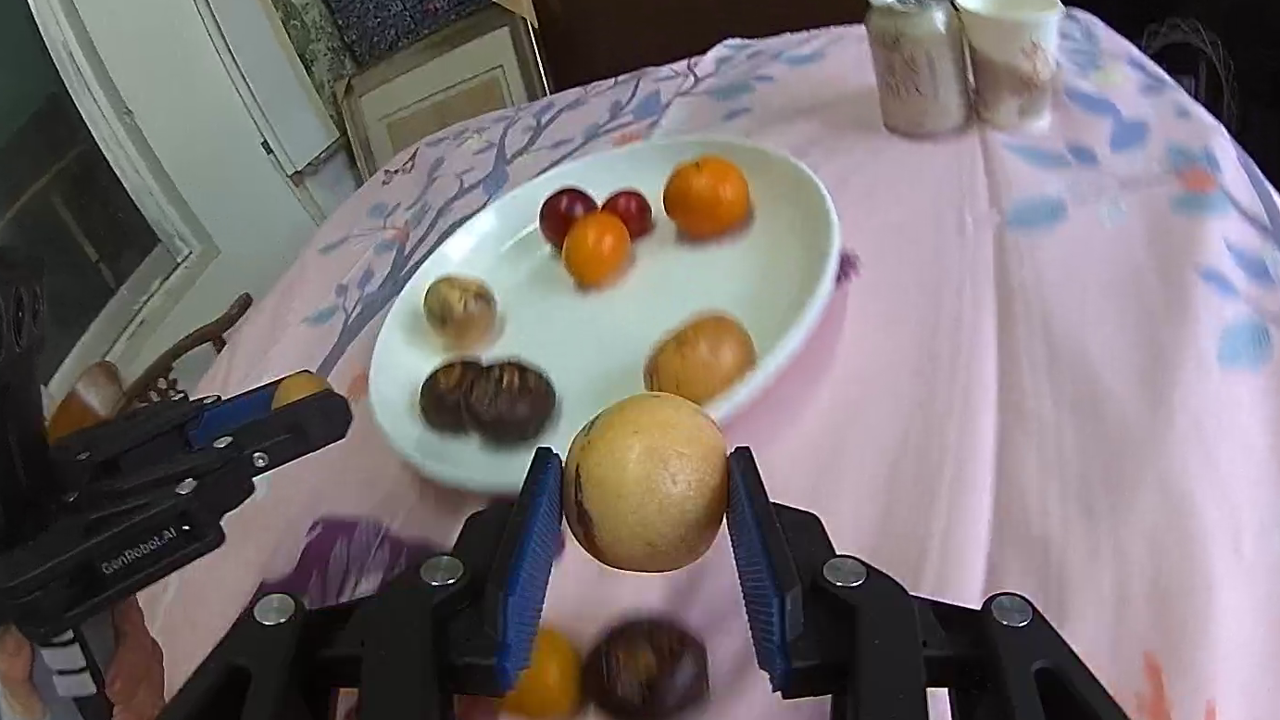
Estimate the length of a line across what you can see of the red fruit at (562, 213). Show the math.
Real size ≈ 3.6 cm
Opposite edges: (543, 235), (583, 191)
Size in pixels = √((583 − 543)² + (235 − 191)²) = 59 px
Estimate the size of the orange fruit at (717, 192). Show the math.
Real size ≈ 4.7 cm
Opposite edges: (666, 213), (746, 182)
Size in pixels = √((746 − 666)² + (213 − 182)²) = 86 px
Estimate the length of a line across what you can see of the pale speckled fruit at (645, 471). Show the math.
Real size ≈ 3.8 cm
Opposite edges: (645, 393), (645, 571)
Size in pixels = 571 − 393 = 178 px
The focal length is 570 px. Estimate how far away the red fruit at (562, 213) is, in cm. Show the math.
Depth = focal length × real size / size in pixels = 570 × 3.6 / 59 = 34.8 cm
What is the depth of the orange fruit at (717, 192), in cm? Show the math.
Depth = focal length × real size / size in pixels = 570 × 4.7 / 86 = 31.2 cm
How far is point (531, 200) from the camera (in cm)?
38.1
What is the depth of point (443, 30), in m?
1.159
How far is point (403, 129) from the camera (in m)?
1.324
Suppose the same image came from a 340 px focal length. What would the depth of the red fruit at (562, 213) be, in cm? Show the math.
Depth = focal length × real size / size in pixels = 340 × 3.6 / 59 = 20.7 cm
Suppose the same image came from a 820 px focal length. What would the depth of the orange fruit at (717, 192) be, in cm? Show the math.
Depth = focal length × real size / size in pixels = 820 × 4.7 / 86 = 44.8 cm
